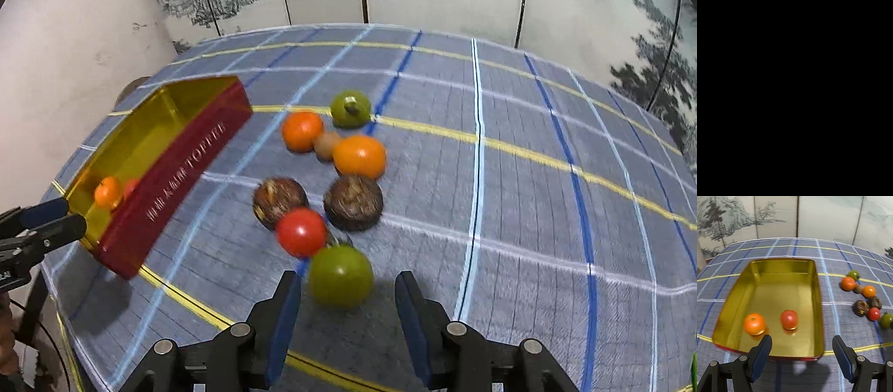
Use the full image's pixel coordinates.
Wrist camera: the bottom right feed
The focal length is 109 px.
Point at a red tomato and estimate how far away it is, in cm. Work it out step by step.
Pixel: (789, 319)
Opposite edges: (788, 309), (790, 330)
Span in the image = √((790 - 788)² + (330 - 309)²) = 21 px
Physical span ≈ 3.5 cm
Distance = focal length · physical span / span in the image = 109 · 3.5 / 21 = 18.2 cm
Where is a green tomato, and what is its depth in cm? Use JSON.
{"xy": [886, 320], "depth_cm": 18.7}
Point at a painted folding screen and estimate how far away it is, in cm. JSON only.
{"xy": [819, 214], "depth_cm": 60.6}
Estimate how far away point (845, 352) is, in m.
0.08
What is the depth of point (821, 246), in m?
0.45
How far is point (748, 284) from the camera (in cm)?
25.3
